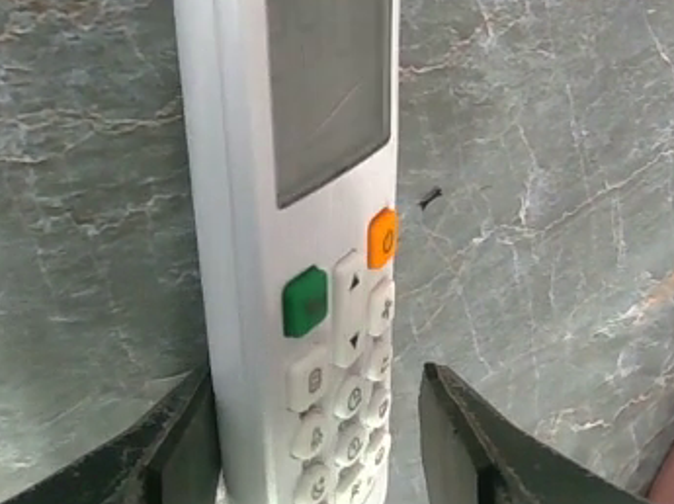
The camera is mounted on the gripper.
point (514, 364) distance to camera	7.8 inches
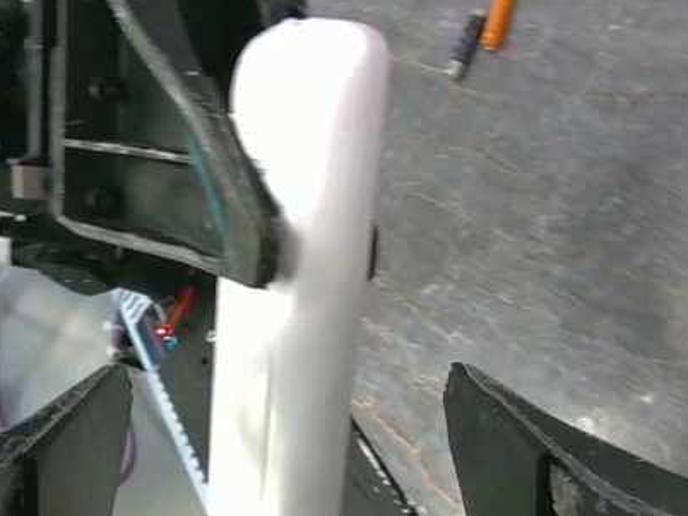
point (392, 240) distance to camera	16.1 inches
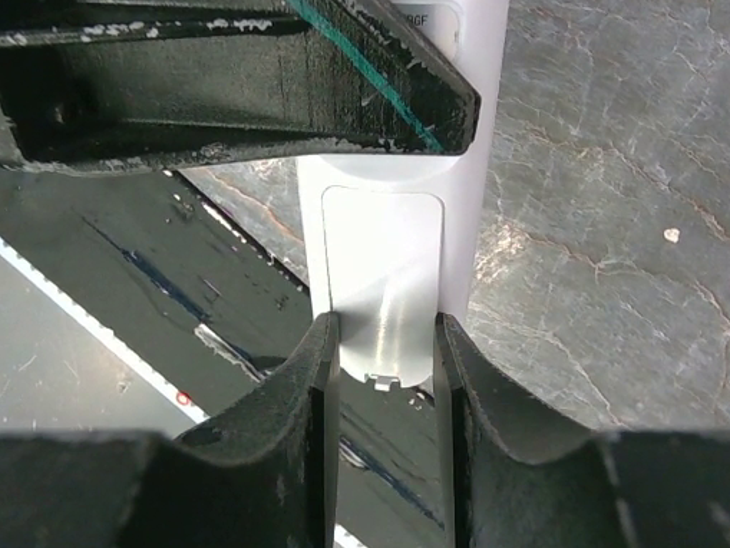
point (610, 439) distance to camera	1.4 inches
